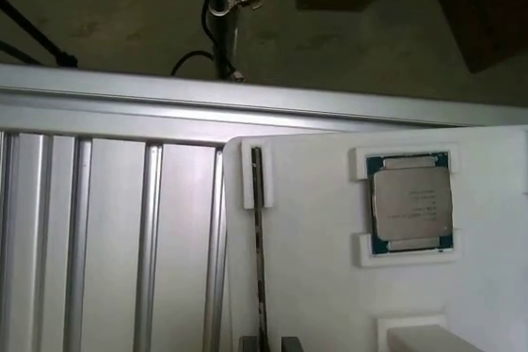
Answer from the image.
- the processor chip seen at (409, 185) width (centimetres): 4.3
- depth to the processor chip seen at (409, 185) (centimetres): 19.6
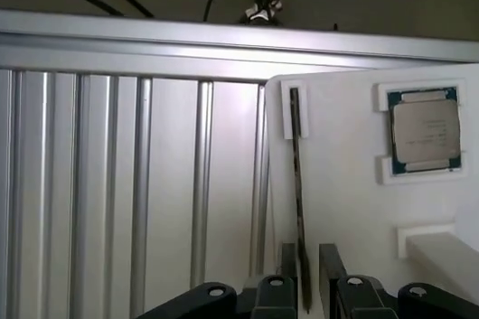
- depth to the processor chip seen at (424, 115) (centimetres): 22.2
